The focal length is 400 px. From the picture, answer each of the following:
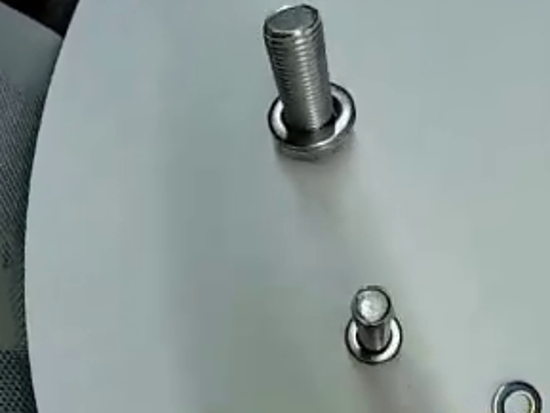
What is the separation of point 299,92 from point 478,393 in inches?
4.99

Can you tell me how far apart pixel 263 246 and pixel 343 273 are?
0.03 meters

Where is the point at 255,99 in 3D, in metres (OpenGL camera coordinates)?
(-0.011, 0.054, -0.199)

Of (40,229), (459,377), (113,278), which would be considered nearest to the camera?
(459,377)

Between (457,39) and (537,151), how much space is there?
0.267ft

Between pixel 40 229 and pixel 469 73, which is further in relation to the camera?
pixel 40 229

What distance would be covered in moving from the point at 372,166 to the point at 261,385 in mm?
99

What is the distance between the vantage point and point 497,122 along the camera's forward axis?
0.537 ft

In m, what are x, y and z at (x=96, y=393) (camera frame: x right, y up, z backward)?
(-0.084, -0.075, -0.152)

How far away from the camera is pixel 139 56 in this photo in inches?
9.67

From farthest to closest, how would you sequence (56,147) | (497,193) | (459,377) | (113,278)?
(56,147) → (113,278) → (497,193) → (459,377)

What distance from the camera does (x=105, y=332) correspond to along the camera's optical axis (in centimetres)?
16.3

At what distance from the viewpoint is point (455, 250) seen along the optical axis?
0.14 meters

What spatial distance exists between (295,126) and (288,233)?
4.3 cm

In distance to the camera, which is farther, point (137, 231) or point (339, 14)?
point (339, 14)

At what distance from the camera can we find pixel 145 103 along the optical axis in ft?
0.72

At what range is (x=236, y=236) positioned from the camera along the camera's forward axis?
0.17 metres

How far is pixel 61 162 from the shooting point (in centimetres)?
22.0

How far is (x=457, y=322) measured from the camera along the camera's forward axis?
0.13 m

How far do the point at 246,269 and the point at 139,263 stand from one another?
52 millimetres

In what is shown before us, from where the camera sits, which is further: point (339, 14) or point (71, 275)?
point (339, 14)

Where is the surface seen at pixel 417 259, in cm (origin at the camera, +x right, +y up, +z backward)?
(5.4, -2.0, -14.4)

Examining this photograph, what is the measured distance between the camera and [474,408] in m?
0.12
